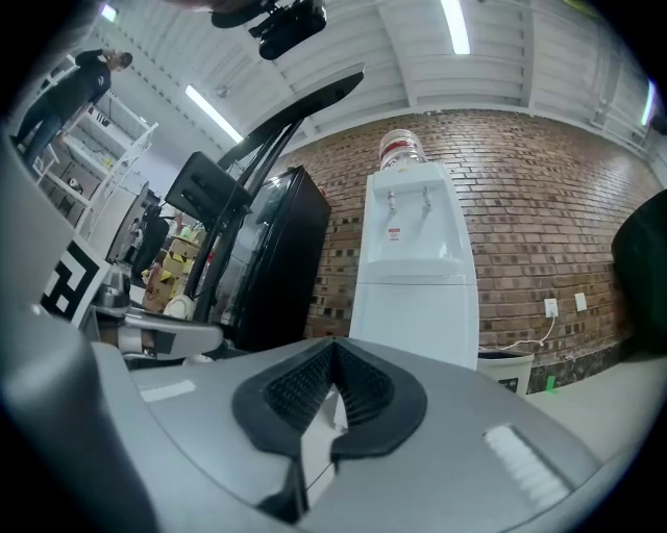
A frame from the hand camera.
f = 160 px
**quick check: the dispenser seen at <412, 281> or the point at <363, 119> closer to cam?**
The dispenser seen at <412, 281>.

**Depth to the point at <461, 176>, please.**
Approx. 78.1 centimeters.

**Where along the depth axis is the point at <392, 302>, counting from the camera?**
Approx. 35.3 centimeters.

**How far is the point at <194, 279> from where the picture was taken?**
Approx. 54.2 centimeters.

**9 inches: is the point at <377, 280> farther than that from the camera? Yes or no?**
Yes.

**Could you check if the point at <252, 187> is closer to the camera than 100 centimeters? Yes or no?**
Yes.

